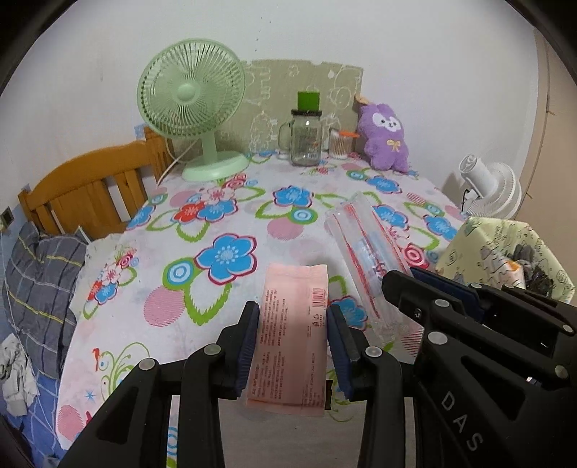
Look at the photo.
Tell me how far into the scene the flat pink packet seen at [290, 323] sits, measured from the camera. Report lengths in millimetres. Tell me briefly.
The camera is separated from the flat pink packet seen at [290, 323] by 113 mm.

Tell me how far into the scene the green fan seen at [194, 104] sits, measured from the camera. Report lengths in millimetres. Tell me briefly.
The camera is separated from the green fan seen at [194, 104] by 307 mm.

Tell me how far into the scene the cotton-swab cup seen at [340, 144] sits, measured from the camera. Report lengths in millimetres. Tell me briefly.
The camera is separated from the cotton-swab cup seen at [340, 144] by 536 mm.

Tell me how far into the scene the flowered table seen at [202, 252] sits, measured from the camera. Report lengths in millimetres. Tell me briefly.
The camera is separated from the flowered table seen at [202, 252] by 285 mm.

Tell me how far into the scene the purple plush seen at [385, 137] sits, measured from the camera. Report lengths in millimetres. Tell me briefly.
The camera is separated from the purple plush seen at [385, 137] by 485 mm.

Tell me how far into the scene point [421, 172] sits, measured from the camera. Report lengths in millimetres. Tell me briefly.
The camera is separated from point [421, 172] by 691 mm.

